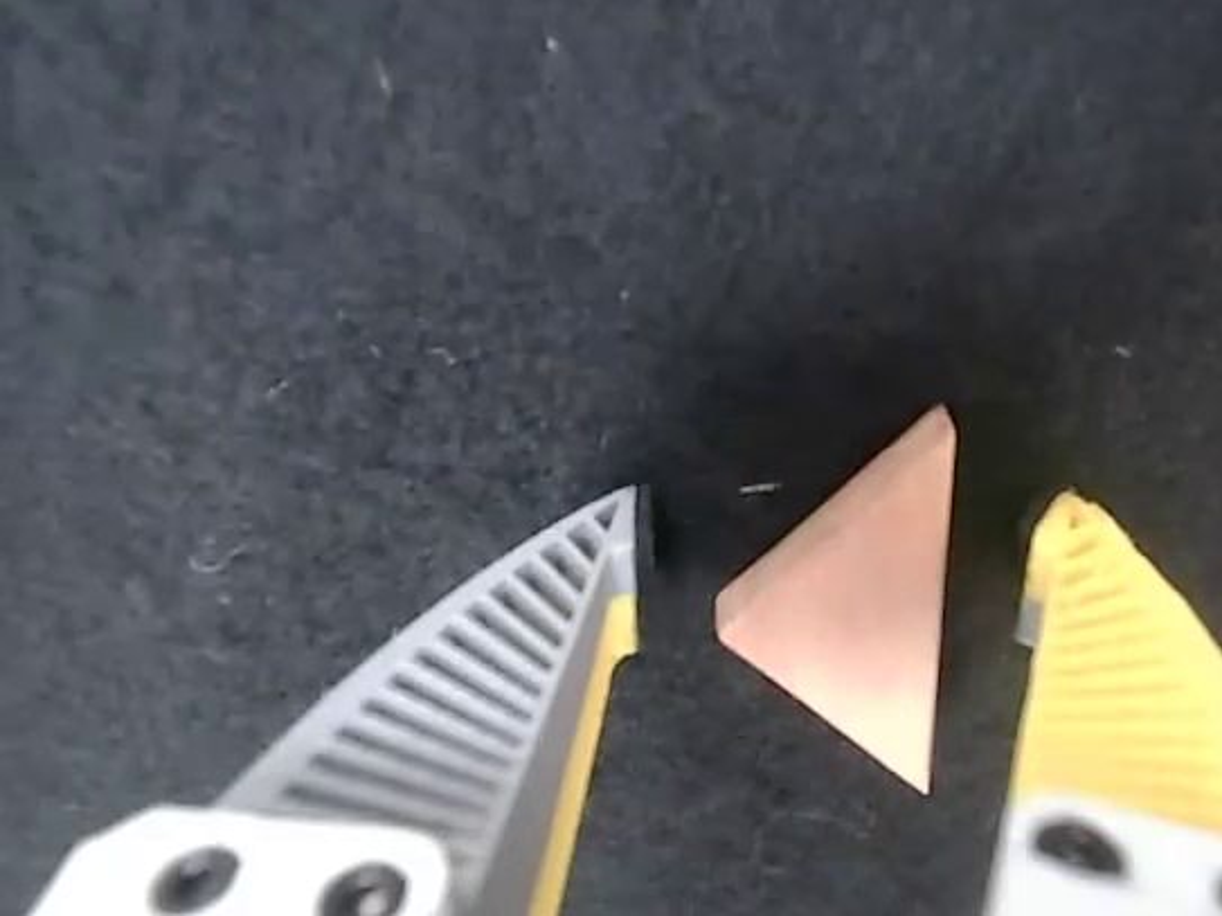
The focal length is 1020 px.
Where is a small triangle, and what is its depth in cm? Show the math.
Location: (854, 602)
Endpoints: (729, 583), (942, 599)
Apparent size = √((942 − 729)² + (599 − 583)²) = 214 px
Real size ≈ 2.6 cm
Distance from the camera = focal length × real size ÷ apparent size = 1020 × 2.6 ÷ 214 = 12.4 cm
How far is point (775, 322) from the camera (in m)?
0.112
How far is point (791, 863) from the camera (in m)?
0.149
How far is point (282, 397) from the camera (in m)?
0.117
